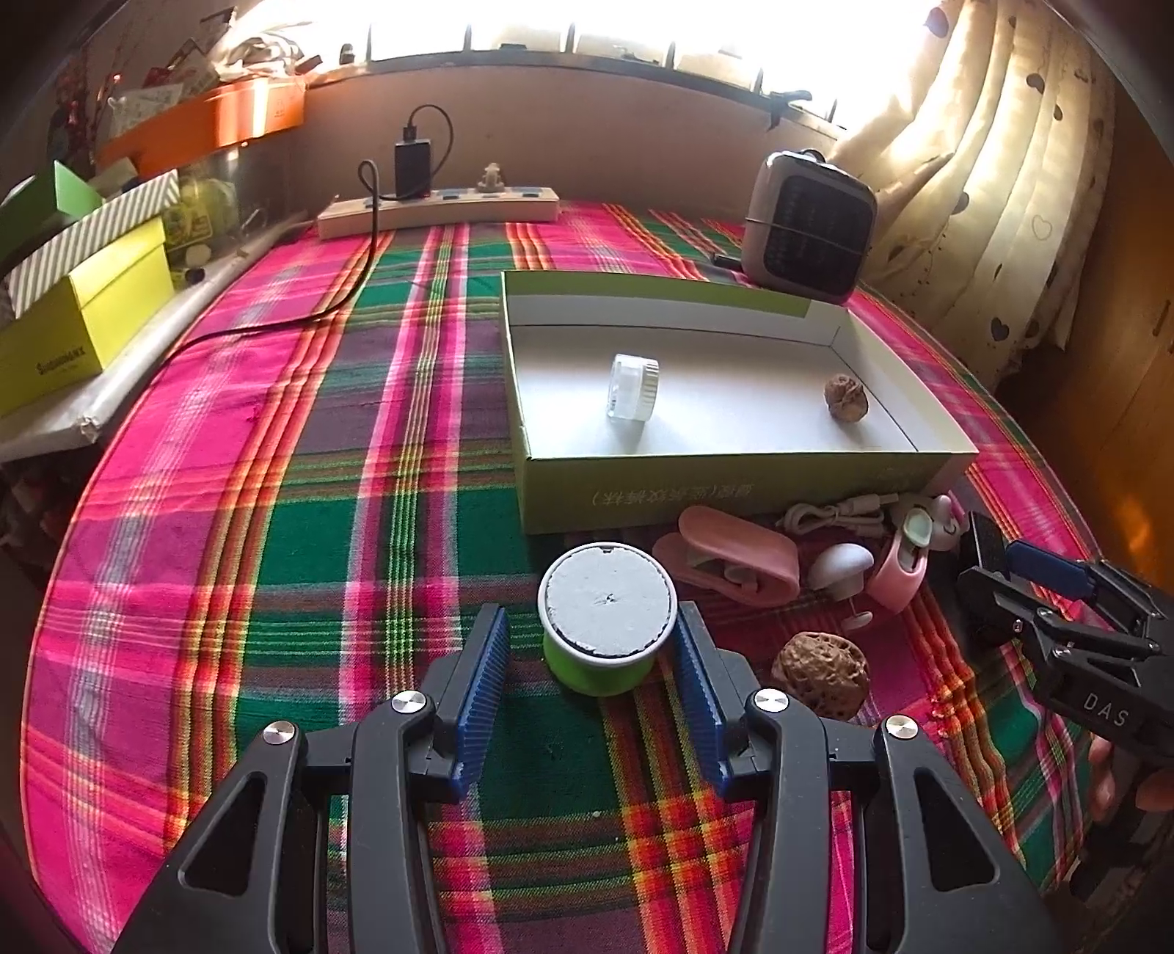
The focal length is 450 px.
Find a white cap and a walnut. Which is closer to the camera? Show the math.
White cap: pixel (633, 376), depth ≈ 17.7 cm
Walnut: pixel (821, 671), depth ≈ 10.5 cm
Compare the depths: 10.5 < 17.7
Closer to the camera: walnut
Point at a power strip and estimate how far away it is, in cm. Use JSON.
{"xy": [519, 203], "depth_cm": 38.1}
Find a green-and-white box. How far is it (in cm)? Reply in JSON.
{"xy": [739, 435], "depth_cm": 20.1}
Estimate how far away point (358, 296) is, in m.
0.257
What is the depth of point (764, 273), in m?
0.336
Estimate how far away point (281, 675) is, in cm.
10.7
